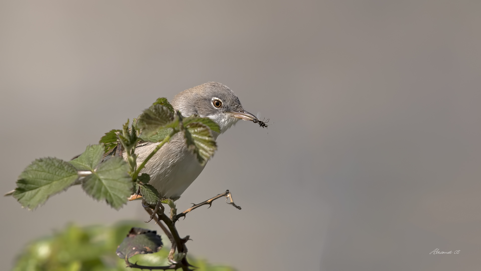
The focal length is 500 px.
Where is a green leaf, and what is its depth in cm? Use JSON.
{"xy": [43, 181], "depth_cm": 18.5}
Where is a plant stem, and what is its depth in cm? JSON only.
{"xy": [153, 153], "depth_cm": 19.4}
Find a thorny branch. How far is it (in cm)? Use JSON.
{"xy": [174, 233], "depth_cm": 20.7}
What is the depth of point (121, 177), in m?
0.18
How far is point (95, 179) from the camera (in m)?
0.18
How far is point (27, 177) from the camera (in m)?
0.18
